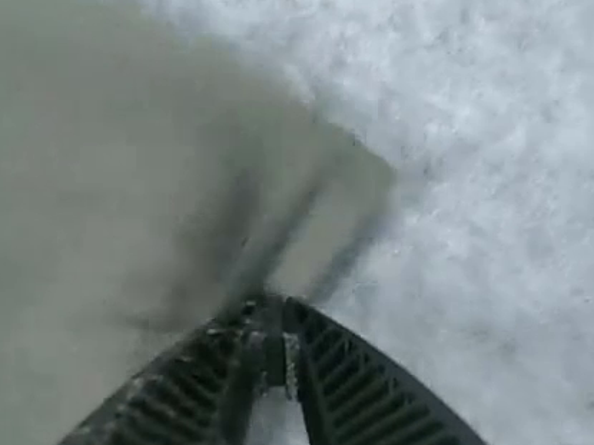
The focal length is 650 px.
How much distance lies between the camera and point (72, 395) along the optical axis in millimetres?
134

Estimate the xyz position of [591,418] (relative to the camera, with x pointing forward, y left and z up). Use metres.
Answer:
(0.146, -0.067, -0.045)

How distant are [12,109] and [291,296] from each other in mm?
63

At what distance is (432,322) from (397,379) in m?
0.036

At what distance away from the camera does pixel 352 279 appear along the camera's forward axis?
0.445 feet

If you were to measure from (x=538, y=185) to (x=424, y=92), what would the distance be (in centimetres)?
3.1

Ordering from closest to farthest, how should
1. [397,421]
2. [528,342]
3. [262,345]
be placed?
1. [397,421]
2. [262,345]
3. [528,342]

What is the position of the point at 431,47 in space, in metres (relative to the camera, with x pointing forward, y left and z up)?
(0.125, -0.026, 0.034)

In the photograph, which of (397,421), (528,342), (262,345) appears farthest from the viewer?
(528,342)

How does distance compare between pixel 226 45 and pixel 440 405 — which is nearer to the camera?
pixel 440 405

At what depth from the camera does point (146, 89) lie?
0.395 ft

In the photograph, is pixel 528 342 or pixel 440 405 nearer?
pixel 440 405

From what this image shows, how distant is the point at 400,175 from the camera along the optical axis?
5.15 inches

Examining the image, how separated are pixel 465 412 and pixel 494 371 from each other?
0.011m

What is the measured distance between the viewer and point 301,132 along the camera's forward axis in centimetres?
12.3

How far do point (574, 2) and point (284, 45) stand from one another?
57 millimetres

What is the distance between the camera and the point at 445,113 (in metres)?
0.128

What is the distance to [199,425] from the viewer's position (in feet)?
0.320

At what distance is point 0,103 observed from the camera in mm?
122

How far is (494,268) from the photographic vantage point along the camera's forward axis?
0.137 m

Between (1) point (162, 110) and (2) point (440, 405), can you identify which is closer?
(2) point (440, 405)

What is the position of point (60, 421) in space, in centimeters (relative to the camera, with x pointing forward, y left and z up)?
(13.5, 4.8, -4.1)

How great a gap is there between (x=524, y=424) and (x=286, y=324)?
63 mm
